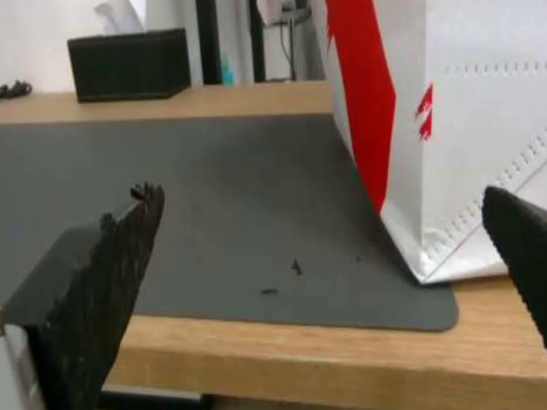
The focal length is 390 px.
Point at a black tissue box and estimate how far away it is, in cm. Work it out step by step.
Location: (123, 67)
Edges: (72, 72), (188, 61)
Size in pixels = sqrt((188 - 72)^2 + (72 - 61)^2) = 117 px
True size: about 22.9 cm
Distance = focal length * true size / size in pixels = 390 * 22.9 / 117 = 76.3 cm
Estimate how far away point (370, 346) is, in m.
0.21
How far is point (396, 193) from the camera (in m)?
0.24
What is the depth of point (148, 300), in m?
0.27
